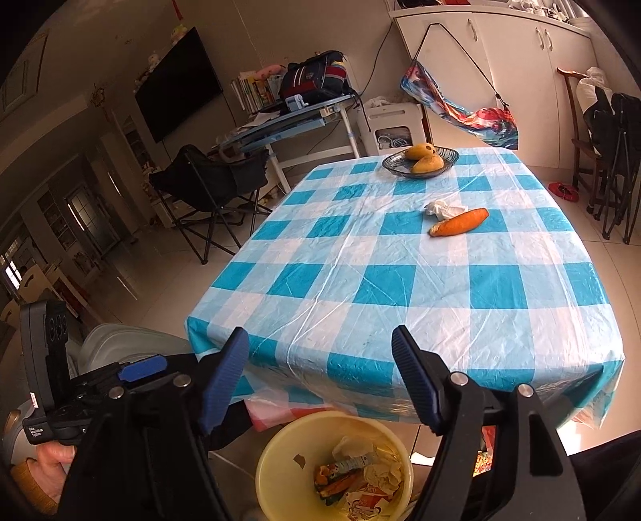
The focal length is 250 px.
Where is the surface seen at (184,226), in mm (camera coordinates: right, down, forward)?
(-788, -246, 1259)

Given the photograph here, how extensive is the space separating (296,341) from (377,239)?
0.157m

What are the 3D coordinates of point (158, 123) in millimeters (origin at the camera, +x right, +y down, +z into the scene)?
(-1661, -1495, 1792)

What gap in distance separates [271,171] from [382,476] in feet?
5.678

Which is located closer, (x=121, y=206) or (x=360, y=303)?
(x=360, y=303)

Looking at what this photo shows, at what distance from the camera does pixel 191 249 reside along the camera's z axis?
5.605 feet

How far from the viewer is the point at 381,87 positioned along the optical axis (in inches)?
44.56

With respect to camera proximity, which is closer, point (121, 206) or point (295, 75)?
point (295, 75)

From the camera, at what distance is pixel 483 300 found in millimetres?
175

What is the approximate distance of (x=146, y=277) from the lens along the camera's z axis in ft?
5.866

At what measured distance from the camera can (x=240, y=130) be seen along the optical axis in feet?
3.910

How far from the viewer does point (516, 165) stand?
0.313 m

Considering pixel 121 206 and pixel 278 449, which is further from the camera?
pixel 121 206

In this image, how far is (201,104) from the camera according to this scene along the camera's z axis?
1545mm

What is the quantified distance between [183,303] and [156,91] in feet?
6.830

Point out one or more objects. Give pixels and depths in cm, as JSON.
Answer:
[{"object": "yellow bin", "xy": [281, 469], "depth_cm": 29.4}, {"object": "crumpled white tissue", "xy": [443, 209], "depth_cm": 26.6}, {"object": "checked table", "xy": [401, 301], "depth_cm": 21.1}]

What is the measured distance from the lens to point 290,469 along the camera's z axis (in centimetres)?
31.4

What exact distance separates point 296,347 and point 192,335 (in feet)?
0.565
